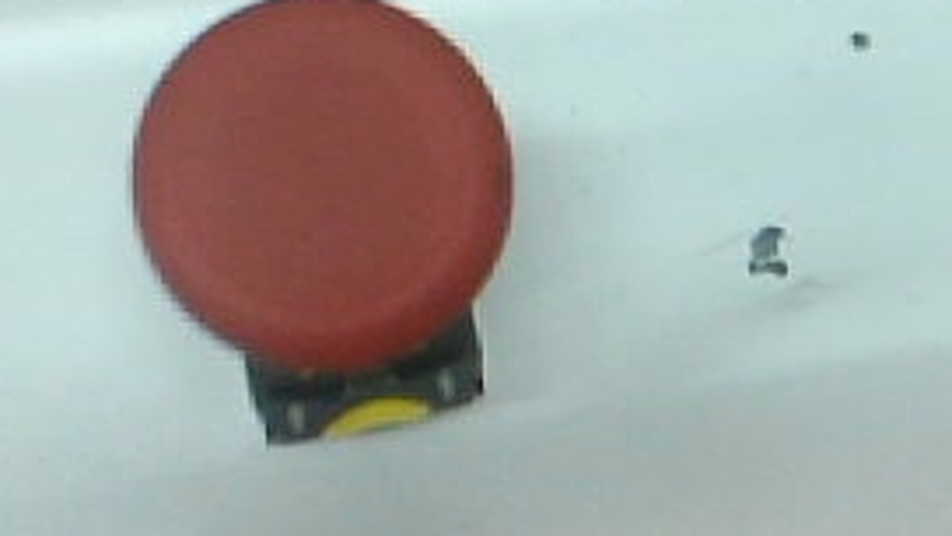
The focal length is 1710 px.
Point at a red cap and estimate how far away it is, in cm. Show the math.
Location: (320, 176)
Opposite edges: (134, 182), (509, 182)
Apparent size = 509 - 134 = 375 px
Real size ~ 3.9 cm
Distance = focal length * real size / apparent size = 1710 * 3.9 / 375 = 17.8 cm
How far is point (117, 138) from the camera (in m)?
0.252
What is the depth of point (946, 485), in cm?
24.8
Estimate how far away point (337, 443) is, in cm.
24.4
